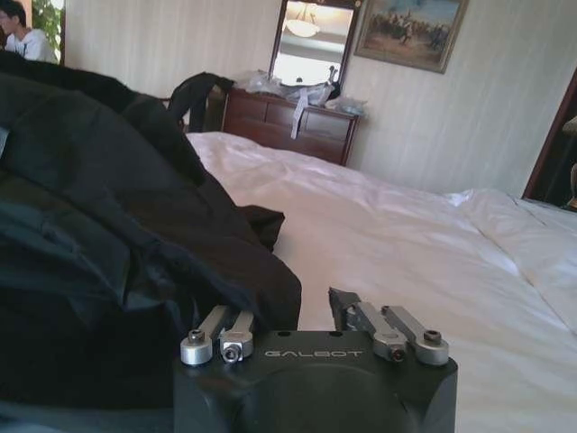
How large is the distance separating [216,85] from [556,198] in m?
2.96

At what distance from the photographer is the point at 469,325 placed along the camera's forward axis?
383mm

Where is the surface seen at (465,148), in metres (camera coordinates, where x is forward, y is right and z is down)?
(3.163, 1.631, -0.642)

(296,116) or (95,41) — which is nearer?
(296,116)

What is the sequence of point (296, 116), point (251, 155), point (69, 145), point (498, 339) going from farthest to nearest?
1. point (296, 116)
2. point (251, 155)
3. point (498, 339)
4. point (69, 145)

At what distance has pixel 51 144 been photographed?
22.1 centimetres

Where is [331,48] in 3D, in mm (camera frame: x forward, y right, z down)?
(3188, 423, -1556)

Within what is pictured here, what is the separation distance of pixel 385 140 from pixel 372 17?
107.0 cm

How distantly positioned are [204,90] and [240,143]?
1.50 meters

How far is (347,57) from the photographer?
3179 mm

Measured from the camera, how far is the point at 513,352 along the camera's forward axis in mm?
348

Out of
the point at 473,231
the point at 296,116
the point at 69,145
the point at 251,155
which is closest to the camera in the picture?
the point at 69,145

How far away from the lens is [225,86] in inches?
117.34

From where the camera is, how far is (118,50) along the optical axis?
3730 mm

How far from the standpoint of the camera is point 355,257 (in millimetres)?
509

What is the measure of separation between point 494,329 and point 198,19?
3.88m

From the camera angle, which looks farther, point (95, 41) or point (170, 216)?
point (95, 41)

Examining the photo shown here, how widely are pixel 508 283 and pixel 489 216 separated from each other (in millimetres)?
495

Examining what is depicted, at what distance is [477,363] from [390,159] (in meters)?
3.21

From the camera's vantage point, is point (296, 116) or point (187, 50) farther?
point (187, 50)

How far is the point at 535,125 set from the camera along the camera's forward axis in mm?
2986

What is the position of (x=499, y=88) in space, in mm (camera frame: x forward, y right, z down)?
(2989, 1831, -1118)

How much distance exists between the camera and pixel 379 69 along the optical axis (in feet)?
10.42
